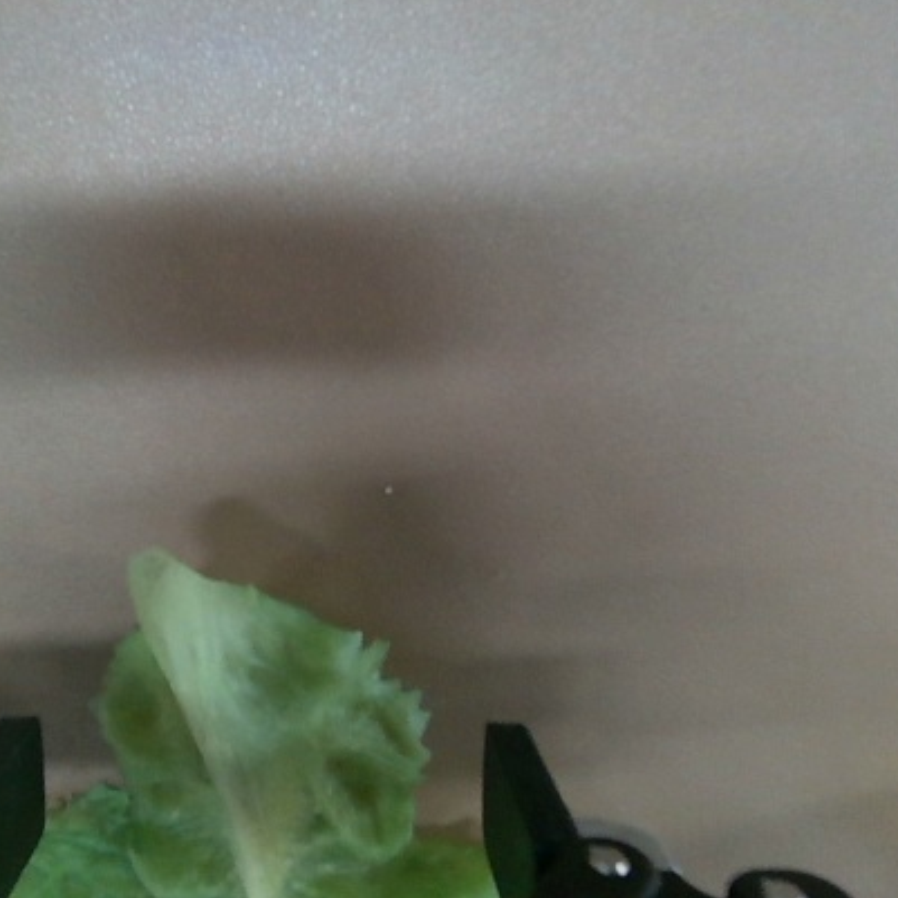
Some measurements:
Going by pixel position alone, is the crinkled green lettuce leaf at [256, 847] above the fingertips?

no

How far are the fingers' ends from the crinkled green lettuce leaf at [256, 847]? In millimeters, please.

~16 millimeters

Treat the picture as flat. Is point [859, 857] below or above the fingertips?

below

